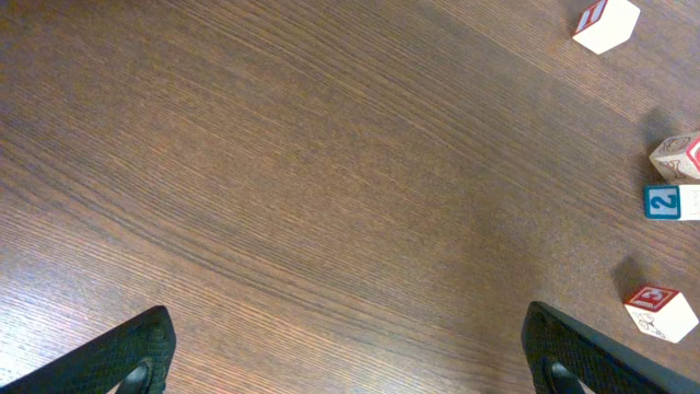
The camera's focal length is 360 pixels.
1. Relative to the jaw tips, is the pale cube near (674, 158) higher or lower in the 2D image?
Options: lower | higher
higher
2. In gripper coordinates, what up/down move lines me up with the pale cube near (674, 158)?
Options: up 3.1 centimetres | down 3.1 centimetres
down 3.1 centimetres
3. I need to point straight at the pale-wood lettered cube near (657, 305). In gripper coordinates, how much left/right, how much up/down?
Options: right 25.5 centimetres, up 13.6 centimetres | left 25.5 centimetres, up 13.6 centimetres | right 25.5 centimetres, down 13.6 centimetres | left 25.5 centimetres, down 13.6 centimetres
right 25.5 centimetres, down 13.6 centimetres
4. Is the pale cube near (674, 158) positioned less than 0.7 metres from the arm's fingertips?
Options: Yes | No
Yes
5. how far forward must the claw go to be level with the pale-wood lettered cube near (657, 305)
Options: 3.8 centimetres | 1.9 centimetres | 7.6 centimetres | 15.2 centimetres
15.2 centimetres
